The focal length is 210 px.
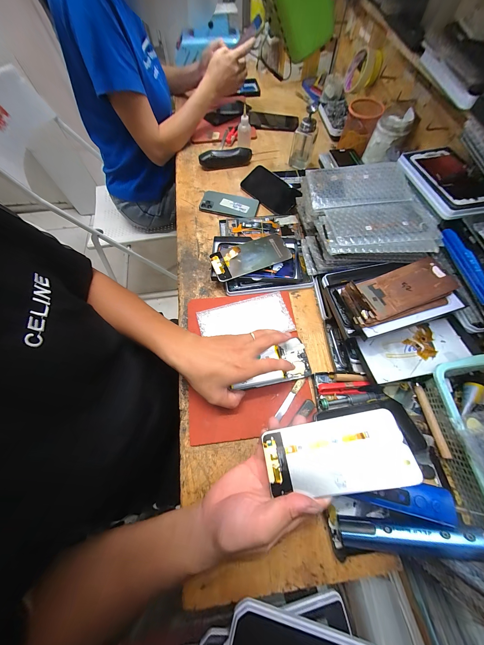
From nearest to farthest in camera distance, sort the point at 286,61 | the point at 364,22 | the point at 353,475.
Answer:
the point at 353,475
the point at 364,22
the point at 286,61

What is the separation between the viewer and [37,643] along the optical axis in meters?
0.21

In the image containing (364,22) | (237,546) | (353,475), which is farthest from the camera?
(364,22)

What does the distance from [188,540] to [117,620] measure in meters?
0.11

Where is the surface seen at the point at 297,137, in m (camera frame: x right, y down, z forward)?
(0.138, -0.461, 0.532)

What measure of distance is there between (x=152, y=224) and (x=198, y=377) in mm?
759

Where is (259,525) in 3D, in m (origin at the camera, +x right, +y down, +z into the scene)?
(0.017, 0.199, 0.209)

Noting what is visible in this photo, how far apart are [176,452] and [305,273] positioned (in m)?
0.40

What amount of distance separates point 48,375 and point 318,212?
1.502 feet

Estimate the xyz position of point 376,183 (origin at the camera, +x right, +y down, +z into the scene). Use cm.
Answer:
(23.4, -24.2, 37.2)

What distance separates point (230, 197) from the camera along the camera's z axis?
1.740 feet

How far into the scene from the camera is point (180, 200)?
525 mm

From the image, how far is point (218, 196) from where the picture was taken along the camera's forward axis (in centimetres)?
52.3

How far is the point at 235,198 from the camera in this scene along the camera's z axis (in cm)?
53.0

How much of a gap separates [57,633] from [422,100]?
96.0 cm

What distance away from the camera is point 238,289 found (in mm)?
424

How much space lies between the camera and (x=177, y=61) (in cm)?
66.2

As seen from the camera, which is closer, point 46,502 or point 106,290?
point 46,502

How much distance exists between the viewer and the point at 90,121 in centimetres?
55.8

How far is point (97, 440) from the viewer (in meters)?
0.27

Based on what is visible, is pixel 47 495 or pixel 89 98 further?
pixel 89 98

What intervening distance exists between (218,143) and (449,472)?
87.1 cm

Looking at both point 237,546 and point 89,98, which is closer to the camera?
point 237,546
